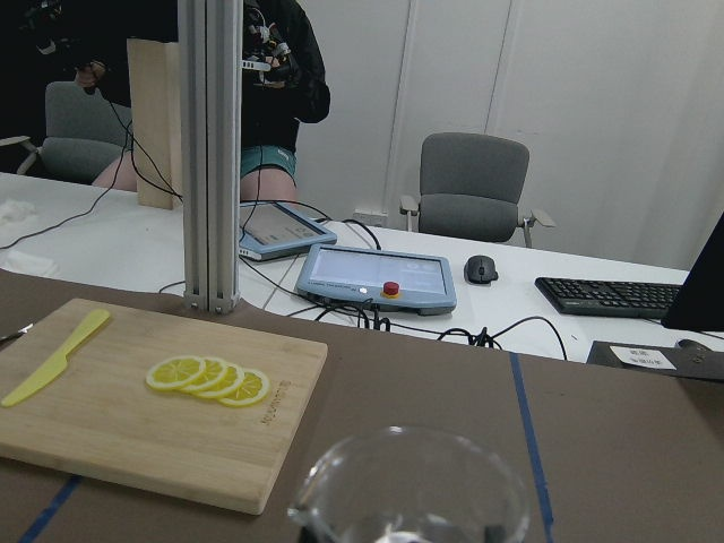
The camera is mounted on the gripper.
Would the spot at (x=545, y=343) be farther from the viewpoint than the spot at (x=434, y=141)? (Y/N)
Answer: N
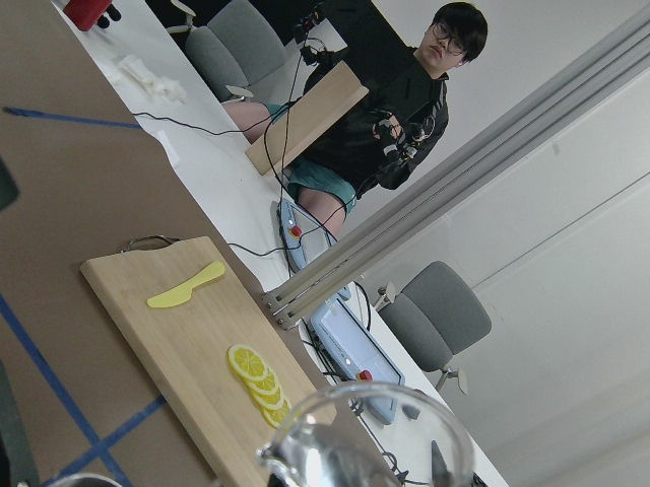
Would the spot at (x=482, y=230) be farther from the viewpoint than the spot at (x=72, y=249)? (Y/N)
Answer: Y
